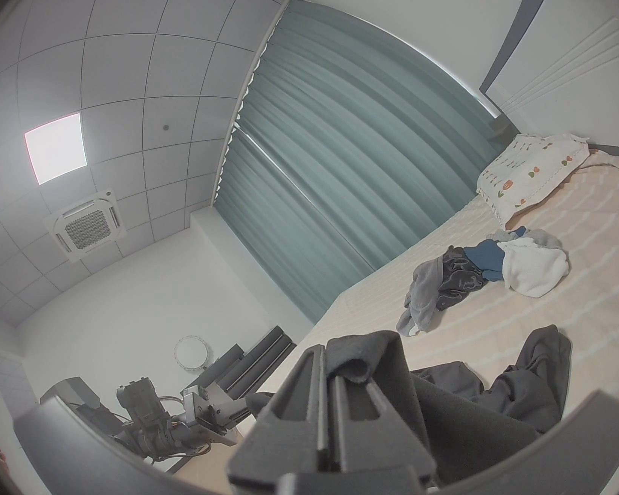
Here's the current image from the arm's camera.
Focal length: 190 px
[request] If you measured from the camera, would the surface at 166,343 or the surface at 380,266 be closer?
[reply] The surface at 380,266.
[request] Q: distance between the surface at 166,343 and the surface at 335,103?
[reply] ~11.6ft.
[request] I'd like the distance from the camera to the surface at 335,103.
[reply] ~4.8ft.
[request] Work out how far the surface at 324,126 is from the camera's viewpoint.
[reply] ~5.4ft.
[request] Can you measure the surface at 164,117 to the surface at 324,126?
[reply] ~5.5ft.
